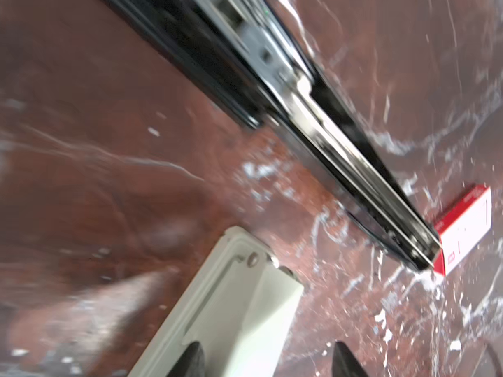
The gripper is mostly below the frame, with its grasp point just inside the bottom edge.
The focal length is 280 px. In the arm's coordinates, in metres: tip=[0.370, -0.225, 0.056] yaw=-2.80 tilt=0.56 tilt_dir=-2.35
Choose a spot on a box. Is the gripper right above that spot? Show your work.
Box: pixel (463, 226)
Where the gripper would land: (259, 352)
Offset right in the image ≈ 0.202 m
Offset up in the image ≈ 0.003 m
Image right, in the arm's axes = (cos(yaw), sin(yaw)) = (cos(-2.80), sin(-2.80)) = (-0.942, -0.335)
Image up, in the arm's axes = (-sin(yaw), cos(yaw)) = (0.335, -0.942)
Move = offset right × image right + offset up × image up = 0.202 × (-0.942, -0.335) + 0.003 × (0.335, -0.942) = (-0.189, -0.070) m
Target = tip + move = (0.370, -0.225) + (-0.189, -0.070) = (0.181, -0.295) m
Distance to move = √((-0.189)² + (-0.070)²) = 0.202 m
Lined up (within 0.02 m)? 0.202 ≥ 0.02, so no
